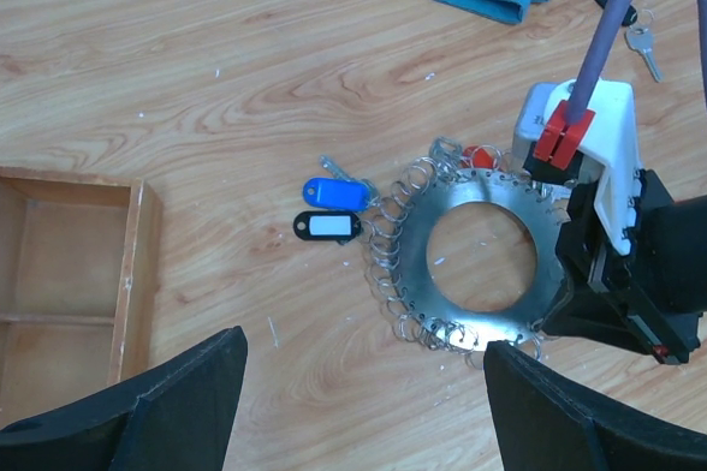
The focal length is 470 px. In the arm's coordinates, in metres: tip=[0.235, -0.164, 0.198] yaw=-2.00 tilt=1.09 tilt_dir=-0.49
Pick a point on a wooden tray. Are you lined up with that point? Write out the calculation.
Wooden tray: pixel (66, 242)
Where the gripper would land, going straight down: (331, 368)
Error right in the image: about -0.183 m
Error up in the image: about 0.078 m
Image right, in the arm's axes = (cos(yaw), sin(yaw)) = (cos(-2.00), sin(-2.00)) = (-0.416, -0.909)
Image up, in the arm's axes = (-sin(yaw), cos(yaw)) = (0.909, -0.416)
Move = error right * image right + error up * image up = -0.183 * (-0.416, -0.909) + 0.078 * (0.909, -0.416) = (0.147, 0.134) m
Target = tip + move = (0.235, -0.164) + (0.147, 0.134) = (0.382, -0.030) m
Length of the move = sqrt(0.147^2 + 0.134^2) = 0.199 m
Lined up (within 0.02 m)? 0.199 >= 0.02, so no
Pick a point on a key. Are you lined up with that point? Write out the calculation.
Key: pixel (639, 36)
Where the gripper would land, going straight down: (331, 368)
Error right in the image: about 0.258 m
Error up in the image: about 0.296 m
Image right, in the arm's axes = (cos(yaw), sin(yaw)) = (cos(-2.00), sin(-2.00)) = (-0.416, -0.909)
Image up, in the arm's axes = (-sin(yaw), cos(yaw)) = (0.909, -0.416)
Move = error right * image right + error up * image up = 0.258 * (-0.416, -0.909) + 0.296 * (0.909, -0.416) = (0.162, -0.358) m
Target = tip + move = (0.235, -0.164) + (0.162, -0.358) = (0.397, -0.522) m
Length of the move = sqrt(0.162^2 + (-0.358)^2) = 0.393 m
Lined up (within 0.02 m)? 0.393 >= 0.02, so no
